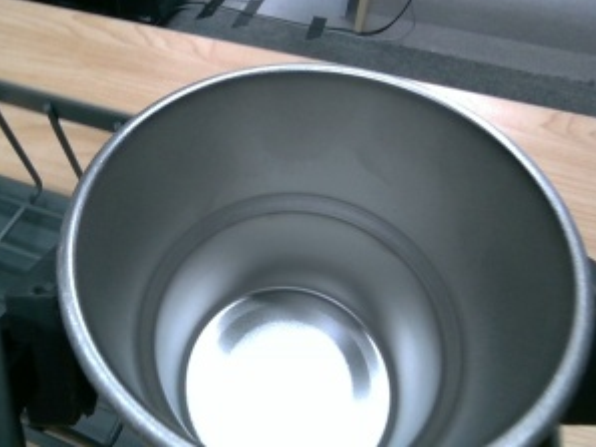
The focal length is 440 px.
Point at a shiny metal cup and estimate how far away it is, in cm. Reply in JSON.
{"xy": [326, 295], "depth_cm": 11.2}
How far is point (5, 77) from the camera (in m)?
0.31
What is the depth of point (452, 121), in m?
0.07
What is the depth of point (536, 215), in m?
0.06
